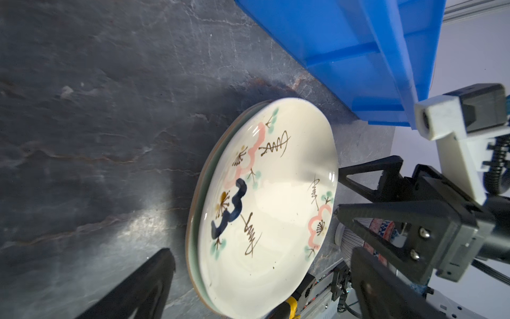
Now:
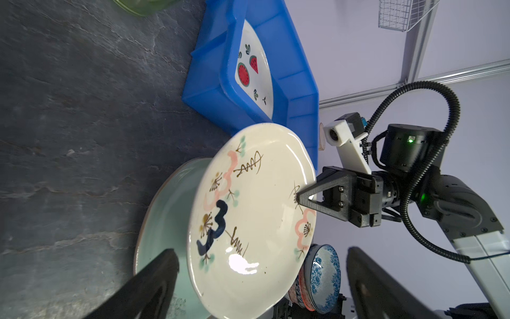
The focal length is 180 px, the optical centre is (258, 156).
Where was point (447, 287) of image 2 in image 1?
out of view
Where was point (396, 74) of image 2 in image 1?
out of view
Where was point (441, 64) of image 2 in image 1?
out of view
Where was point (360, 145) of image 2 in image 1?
moved
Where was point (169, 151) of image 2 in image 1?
[220, 92]
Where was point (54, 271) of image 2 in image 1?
[86, 262]
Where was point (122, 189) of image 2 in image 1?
[158, 150]
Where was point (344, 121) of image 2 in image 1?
moved
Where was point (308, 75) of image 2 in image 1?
out of view
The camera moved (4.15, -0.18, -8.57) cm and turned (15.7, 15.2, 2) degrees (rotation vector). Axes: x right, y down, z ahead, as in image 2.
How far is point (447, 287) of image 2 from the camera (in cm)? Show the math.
Same point in image 1: out of view, so can't triangulate
Depth by eye ≈ 56.1 cm
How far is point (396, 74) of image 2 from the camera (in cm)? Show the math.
Same point in image 1: out of view, so can't triangulate
Depth by eye ≈ 74.0 cm
